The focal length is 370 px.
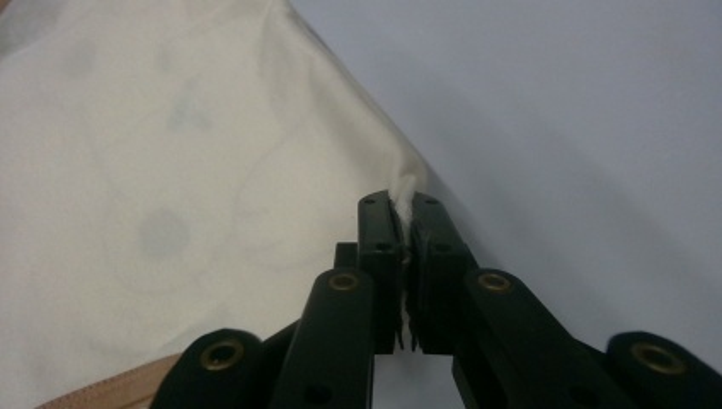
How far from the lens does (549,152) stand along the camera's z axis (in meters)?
0.148

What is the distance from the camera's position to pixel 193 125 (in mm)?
166

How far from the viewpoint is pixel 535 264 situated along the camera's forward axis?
5.19 inches

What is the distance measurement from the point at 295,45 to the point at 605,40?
0.464 feet

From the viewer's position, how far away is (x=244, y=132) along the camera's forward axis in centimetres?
16.2

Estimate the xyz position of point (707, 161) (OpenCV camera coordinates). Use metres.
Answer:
(0.134, -0.017, 0.142)

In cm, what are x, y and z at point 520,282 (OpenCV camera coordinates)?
(3.2, 1.6, 7.4)

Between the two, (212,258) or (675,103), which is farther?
(675,103)

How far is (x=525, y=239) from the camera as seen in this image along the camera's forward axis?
135 millimetres

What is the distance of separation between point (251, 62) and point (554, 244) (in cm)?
15.3

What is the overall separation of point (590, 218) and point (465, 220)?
1.80 inches

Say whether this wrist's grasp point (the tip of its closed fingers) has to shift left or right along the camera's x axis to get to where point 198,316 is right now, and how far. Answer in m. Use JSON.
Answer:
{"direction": "left", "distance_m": 0.059}

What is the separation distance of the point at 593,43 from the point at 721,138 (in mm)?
63

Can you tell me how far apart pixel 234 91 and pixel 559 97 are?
0.144 metres

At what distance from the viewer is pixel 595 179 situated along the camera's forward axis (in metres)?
0.142

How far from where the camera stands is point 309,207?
0.443 ft

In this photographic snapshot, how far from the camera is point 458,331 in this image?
0.080m

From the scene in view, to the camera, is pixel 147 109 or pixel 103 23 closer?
pixel 147 109

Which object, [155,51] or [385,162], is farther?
[155,51]

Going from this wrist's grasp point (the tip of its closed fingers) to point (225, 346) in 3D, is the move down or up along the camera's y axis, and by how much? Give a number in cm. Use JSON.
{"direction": "down", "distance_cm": 1.7}

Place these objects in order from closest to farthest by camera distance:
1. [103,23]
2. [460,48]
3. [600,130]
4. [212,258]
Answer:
[212,258], [600,130], [460,48], [103,23]

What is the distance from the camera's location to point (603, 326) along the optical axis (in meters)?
0.123

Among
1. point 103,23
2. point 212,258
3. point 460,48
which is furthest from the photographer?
point 103,23

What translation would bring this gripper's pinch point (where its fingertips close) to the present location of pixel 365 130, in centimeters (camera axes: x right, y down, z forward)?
(-0.7, -3.5, 2.9)

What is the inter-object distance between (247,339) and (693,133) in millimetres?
181

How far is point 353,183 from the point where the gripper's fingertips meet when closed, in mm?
30

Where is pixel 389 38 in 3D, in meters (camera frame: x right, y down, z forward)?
(0.014, -0.079, 0.177)
